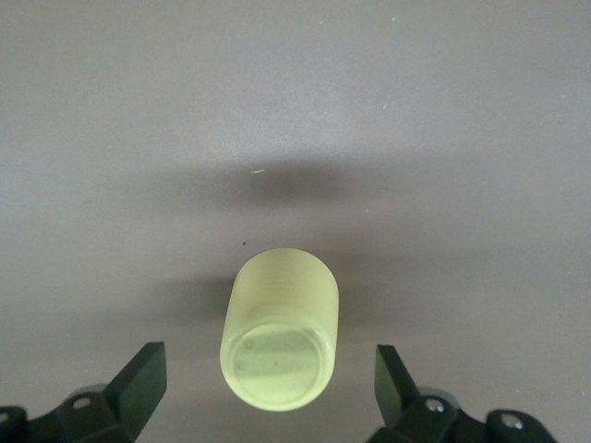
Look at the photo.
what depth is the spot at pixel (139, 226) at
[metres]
About 0.247 m from the camera.

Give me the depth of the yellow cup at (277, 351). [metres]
Maybe 0.165 m.

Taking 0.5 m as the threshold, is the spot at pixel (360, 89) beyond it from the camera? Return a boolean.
False

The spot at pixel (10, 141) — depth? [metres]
The depth is 0.238 m.

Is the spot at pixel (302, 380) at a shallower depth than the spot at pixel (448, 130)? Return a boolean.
True

